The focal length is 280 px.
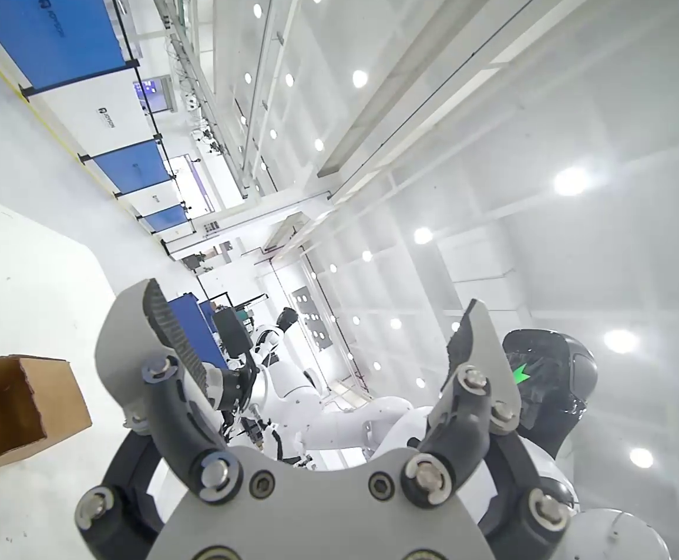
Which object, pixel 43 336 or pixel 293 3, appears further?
pixel 293 3

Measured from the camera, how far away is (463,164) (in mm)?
3958

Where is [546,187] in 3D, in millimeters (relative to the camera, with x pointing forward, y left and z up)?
(3281, -2358, 1056)

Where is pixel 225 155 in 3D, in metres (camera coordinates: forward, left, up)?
(6.843, 2.840, 3.115)

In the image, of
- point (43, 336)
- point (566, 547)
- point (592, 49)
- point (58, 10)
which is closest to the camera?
point (566, 547)

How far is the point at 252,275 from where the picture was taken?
720.8 centimetres

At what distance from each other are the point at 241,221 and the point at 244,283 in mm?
1651

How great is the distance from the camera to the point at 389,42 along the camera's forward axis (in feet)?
11.288

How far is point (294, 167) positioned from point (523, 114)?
4.602 metres

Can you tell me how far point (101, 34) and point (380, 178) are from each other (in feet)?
13.910

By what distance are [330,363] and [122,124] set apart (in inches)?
268.44

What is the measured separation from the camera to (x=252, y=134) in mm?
6778

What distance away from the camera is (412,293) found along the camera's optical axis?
565.7 cm

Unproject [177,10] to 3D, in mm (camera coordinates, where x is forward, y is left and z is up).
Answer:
(5045, 3134, 5286)

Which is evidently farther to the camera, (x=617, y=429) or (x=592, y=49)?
(x=617, y=429)

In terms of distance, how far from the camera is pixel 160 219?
5778 millimetres

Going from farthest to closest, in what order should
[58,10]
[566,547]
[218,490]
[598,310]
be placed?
[598,310] > [58,10] > [566,547] > [218,490]

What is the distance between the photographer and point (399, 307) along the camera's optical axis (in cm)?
614.6

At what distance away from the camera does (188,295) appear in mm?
1616

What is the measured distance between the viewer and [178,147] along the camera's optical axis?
6.095m

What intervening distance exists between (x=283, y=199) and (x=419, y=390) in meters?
5.308

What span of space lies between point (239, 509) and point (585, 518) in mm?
519

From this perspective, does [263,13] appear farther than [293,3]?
Yes
